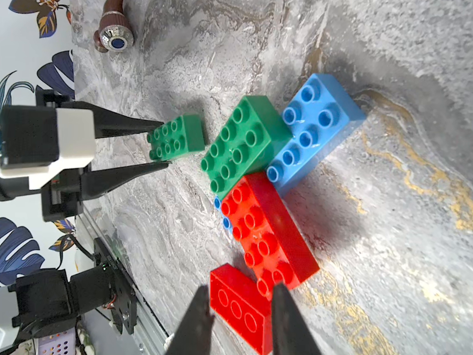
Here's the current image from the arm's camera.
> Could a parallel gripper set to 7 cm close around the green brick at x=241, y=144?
Yep
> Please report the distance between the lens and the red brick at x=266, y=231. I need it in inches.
6.3 in
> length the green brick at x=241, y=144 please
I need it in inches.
2.6 in
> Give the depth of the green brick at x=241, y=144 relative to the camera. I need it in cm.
16.9 cm
